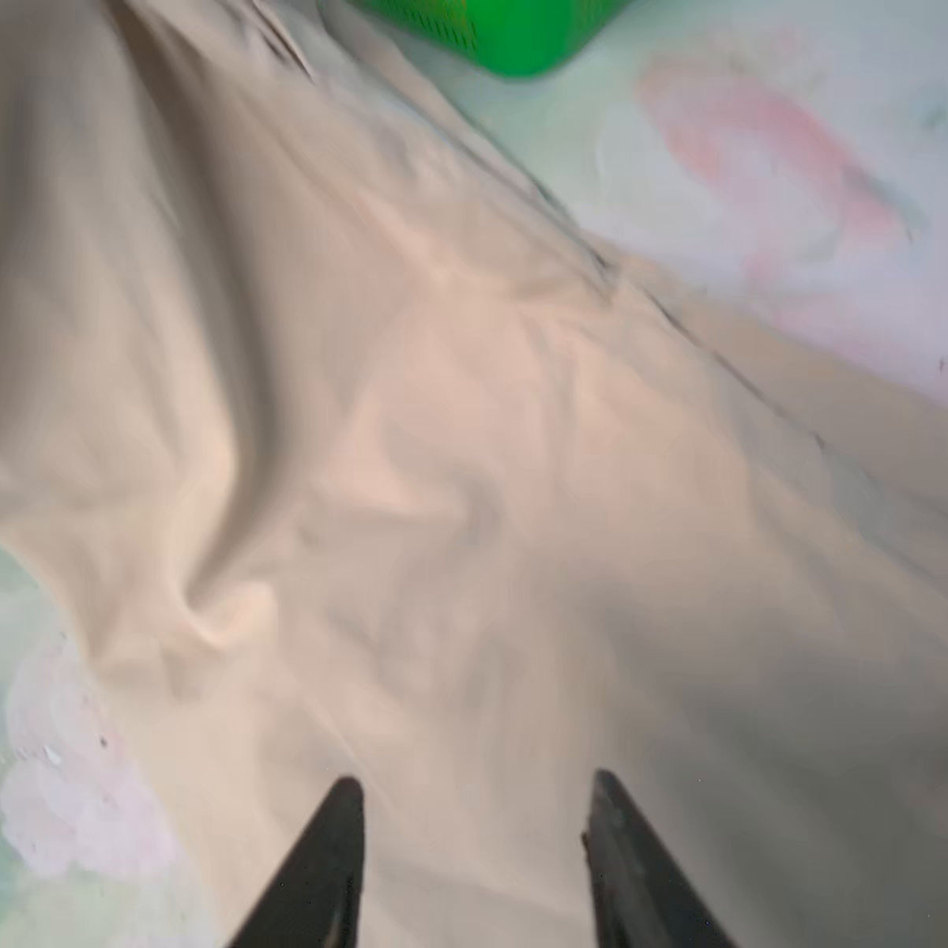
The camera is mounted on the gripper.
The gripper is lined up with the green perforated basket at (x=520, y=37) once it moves 35 mm right and 167 mm up.
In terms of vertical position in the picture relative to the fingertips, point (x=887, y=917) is further down.
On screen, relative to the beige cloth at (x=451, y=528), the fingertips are lower.
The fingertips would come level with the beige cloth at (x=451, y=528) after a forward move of 141 mm.
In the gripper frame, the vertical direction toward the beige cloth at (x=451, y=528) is down.
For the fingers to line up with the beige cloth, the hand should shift 4 mm left.
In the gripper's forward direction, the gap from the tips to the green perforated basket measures 318 mm.
